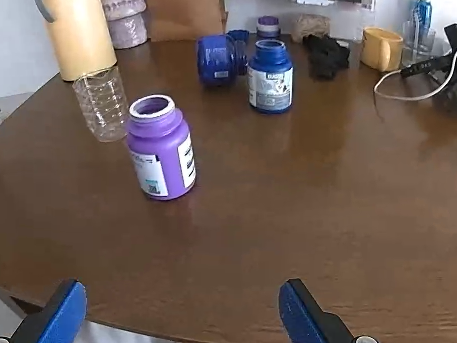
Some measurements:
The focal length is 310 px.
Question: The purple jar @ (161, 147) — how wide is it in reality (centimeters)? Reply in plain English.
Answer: Side to side, the width of the purple jar @ (161, 147) is about 5.7cm.

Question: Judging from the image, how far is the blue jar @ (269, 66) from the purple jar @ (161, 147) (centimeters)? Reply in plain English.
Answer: Measured point to point, the blue jar @ (269, 66) and the purple jar @ (161, 147) are 20.9cm apart.

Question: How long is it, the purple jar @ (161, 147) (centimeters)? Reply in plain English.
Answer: At its longest, the purple jar @ (161, 147) measures roughly 10.5cm.

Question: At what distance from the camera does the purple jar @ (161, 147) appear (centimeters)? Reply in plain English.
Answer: Looking through the camera, the purple jar @ (161, 147) is about 27.1cm away.

